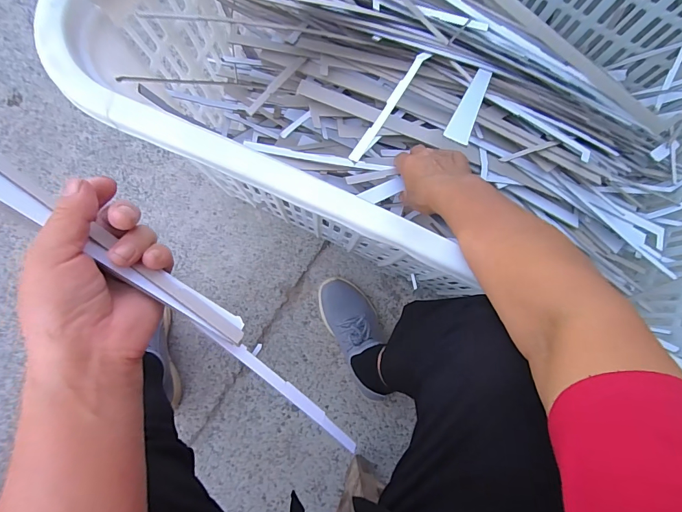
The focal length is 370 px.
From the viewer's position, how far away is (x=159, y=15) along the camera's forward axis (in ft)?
1.470

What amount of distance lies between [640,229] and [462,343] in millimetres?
456

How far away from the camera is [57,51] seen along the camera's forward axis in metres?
0.330

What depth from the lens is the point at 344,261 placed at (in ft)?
2.457

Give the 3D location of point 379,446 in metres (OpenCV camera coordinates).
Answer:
(0.076, 0.363, 0.699)

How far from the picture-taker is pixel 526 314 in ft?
0.866

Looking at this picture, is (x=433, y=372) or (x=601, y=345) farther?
(x=433, y=372)

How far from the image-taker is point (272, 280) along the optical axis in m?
0.728

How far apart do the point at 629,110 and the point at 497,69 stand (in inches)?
9.33

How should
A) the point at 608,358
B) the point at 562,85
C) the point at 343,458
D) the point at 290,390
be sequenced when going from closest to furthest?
the point at 608,358 → the point at 290,390 → the point at 562,85 → the point at 343,458

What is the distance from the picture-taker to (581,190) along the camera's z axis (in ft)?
1.774

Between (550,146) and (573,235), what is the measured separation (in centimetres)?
14.9

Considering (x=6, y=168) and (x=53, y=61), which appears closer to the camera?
(x=53, y=61)

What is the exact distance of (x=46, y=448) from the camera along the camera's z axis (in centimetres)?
20.8

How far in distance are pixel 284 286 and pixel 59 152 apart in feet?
1.561

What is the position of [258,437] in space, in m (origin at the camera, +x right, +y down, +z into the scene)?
(-0.151, 0.337, 0.693)

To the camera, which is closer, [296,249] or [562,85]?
[562,85]

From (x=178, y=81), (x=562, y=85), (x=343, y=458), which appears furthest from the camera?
(x=343, y=458)

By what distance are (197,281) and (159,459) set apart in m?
0.383

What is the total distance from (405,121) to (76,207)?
16.90 inches

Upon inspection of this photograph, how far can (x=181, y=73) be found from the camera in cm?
52.2

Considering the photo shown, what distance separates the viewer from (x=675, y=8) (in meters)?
0.531

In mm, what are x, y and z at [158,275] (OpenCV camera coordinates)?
(-124, 14, 264)
